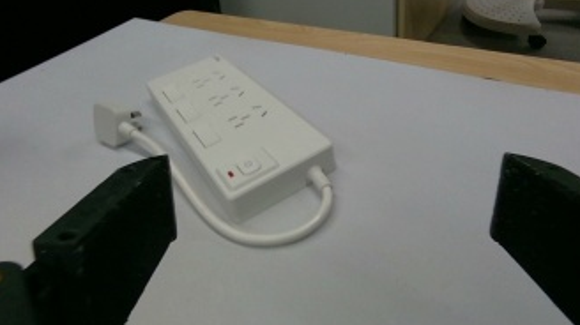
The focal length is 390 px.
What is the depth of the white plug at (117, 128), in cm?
36.1
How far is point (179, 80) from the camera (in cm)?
39.0
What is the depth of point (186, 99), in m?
0.356
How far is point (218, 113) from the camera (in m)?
0.328
